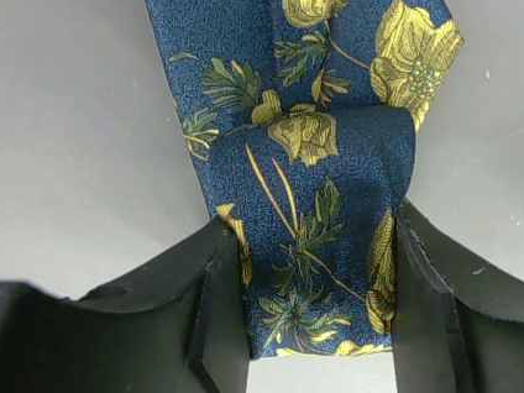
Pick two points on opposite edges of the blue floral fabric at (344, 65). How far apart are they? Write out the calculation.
Physical size ~ 8.0 cm
Endpoints: (180, 113), (459, 32)
Size in pixels = sqrt((459 - 180)**2 + (113 - 32)**2) = 291 px
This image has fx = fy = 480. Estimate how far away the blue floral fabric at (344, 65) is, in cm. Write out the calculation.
Distance = focal length * physical size / size in pixels = 480 * 8.0 / 291 = 13.2 cm
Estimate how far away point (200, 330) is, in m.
0.074
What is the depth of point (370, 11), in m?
0.123
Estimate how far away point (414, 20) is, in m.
0.123
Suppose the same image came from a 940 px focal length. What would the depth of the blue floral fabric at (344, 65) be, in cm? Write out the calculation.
Distance = focal length * physical size / size in pixels = 940 * 8.0 / 291 = 25.8 cm
